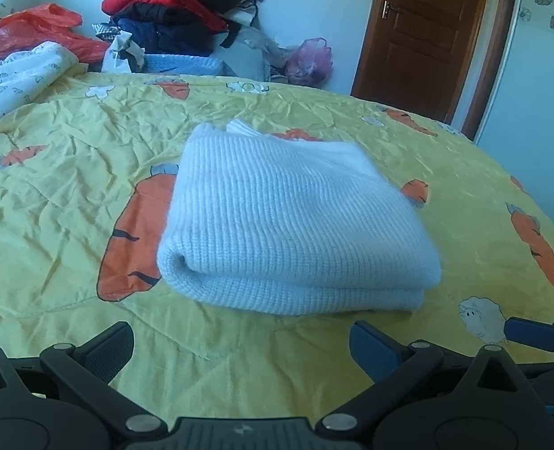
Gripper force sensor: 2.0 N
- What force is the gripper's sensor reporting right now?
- The gripper's force sensor reads 2.0 N.
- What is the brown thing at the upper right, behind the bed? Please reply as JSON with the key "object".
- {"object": "door"}
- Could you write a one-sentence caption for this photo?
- A robot gripper reaches toward a folded pale ribbed cloth on a patterned bed.
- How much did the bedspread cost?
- The photo can't tell me that.
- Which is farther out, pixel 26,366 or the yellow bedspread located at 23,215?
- The yellow bedspread located at 23,215
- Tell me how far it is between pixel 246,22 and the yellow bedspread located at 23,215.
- 186.5 cm
